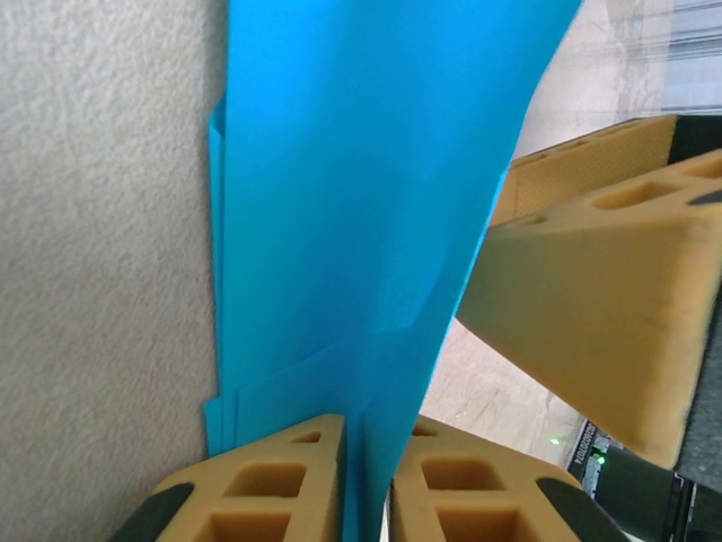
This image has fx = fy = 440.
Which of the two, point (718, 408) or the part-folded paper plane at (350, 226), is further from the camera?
part-folded paper plane at (350, 226)
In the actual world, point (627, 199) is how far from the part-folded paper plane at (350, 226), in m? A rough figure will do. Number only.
0.05
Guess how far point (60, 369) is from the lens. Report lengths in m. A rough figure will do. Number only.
0.05
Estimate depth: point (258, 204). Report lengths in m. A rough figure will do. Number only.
0.07
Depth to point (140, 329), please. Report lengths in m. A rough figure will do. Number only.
0.06
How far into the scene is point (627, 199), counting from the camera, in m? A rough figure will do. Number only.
0.07
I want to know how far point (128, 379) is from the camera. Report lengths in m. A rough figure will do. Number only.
0.06
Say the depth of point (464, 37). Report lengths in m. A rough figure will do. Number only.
0.08
